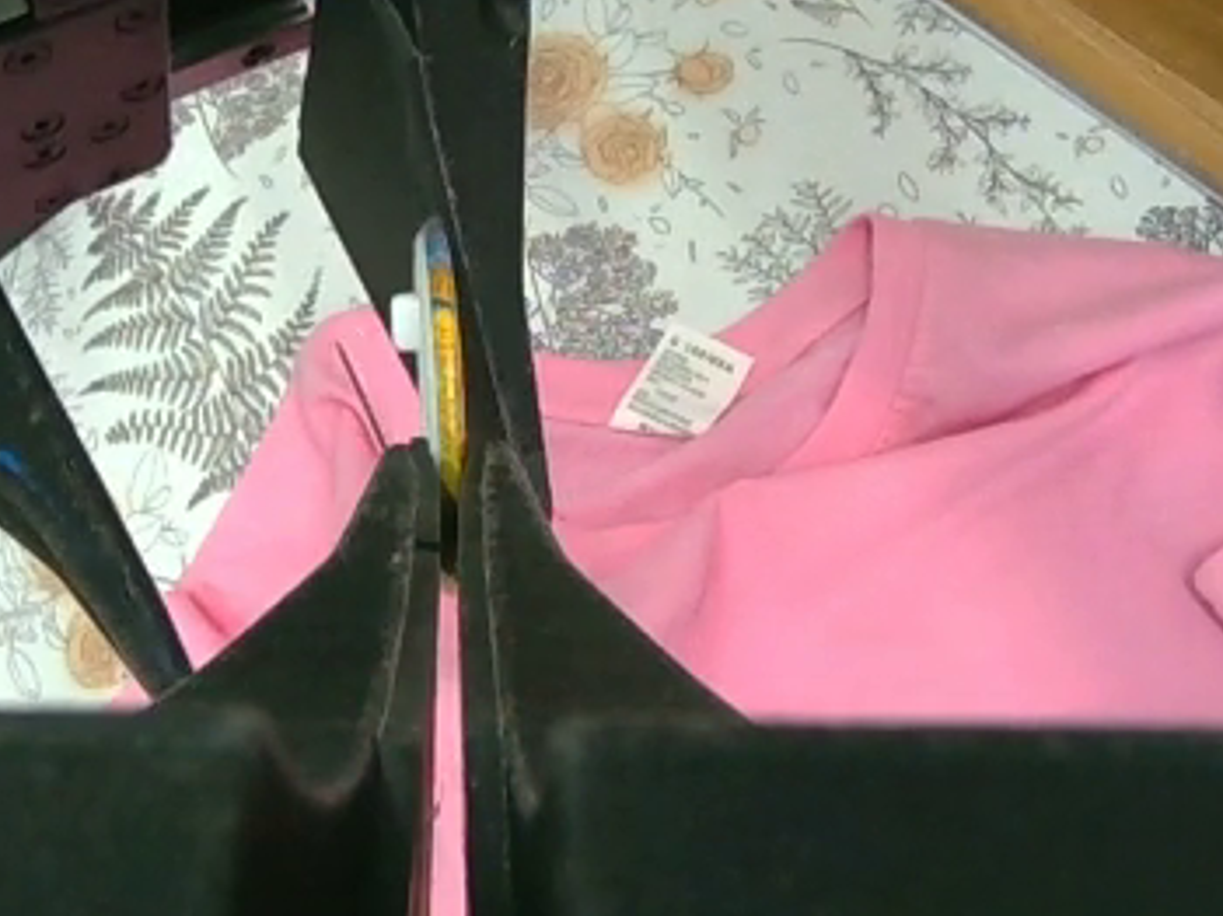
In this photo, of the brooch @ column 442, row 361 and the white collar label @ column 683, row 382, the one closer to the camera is the brooch.
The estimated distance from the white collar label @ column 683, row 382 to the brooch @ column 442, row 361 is 30.3 centimetres.
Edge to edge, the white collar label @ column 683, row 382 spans 2.8 centimetres.
